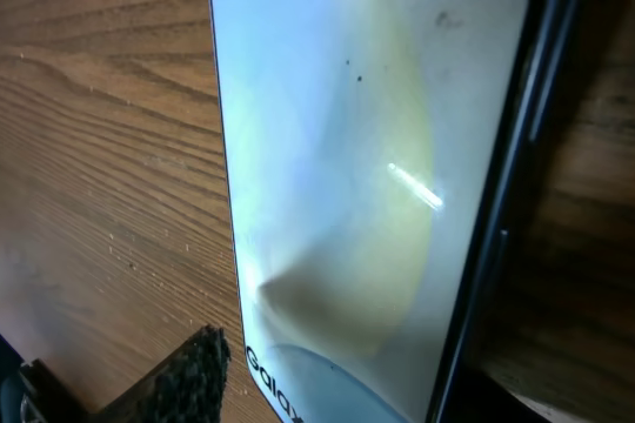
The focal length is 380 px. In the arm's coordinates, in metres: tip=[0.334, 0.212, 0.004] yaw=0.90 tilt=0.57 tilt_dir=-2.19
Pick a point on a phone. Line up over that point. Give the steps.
Phone: at (383, 92)
Spot straight below the gripper: (326, 349)
Offset right in the image ≈ 0.011 m
Offset up in the image ≈ 0.062 m
Image right, in the arm's axes = (cos(yaw), sin(yaw)) = (cos(0.90), sin(0.90)) = (0.622, 0.783)
Image up, in the arm's axes = (-sin(yaw), cos(yaw)) = (-0.783, 0.622)
Move = offset right · image right + offset up · image up = 0.011 · (0.622, 0.783) + 0.062 · (-0.783, 0.622) = (-0.042, 0.047) m
New position = tip + move = (0.334, 0.212) + (-0.042, 0.047) = (0.292, 0.259) m
Length of the move = √((-0.042)² + 0.047²) = 0.063 m
Lined up before moving (within 0.02 m)? 0.063 ≥ 0.02, so no
